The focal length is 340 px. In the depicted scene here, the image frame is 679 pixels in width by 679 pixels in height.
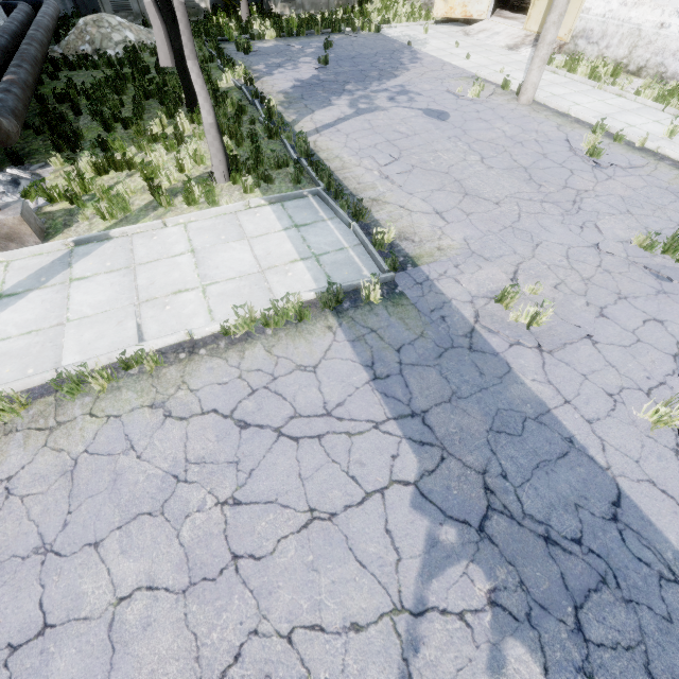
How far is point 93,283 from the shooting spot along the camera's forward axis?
18.5 ft

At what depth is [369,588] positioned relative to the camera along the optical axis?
3123mm

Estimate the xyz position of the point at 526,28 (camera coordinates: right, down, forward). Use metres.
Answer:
(9.10, -15.13, 16.50)

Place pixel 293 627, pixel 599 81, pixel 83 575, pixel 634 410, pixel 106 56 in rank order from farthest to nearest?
pixel 106 56
pixel 599 81
pixel 634 410
pixel 83 575
pixel 293 627

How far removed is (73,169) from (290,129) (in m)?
5.11

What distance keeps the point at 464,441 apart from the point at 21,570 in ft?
15.2

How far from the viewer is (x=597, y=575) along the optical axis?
10.5 feet

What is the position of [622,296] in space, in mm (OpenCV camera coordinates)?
(4639, -705, 5570)

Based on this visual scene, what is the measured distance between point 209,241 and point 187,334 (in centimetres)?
238

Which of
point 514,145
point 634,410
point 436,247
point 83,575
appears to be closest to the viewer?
point 83,575

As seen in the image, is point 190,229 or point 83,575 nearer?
point 83,575

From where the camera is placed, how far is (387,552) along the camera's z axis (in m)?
3.30

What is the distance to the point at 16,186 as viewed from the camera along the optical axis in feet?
23.5

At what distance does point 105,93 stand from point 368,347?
1164 centimetres

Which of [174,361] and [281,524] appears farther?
[174,361]

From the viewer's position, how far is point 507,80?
11914 mm

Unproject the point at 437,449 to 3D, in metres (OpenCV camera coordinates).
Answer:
(1.14, 1.28, 3.94)

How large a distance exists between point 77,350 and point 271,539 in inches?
145

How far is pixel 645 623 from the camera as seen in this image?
9.80 feet

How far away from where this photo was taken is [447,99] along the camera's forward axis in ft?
37.7

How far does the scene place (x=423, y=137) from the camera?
948 cm

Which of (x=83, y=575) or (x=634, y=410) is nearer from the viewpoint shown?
(x=83, y=575)

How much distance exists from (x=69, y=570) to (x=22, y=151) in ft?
34.4
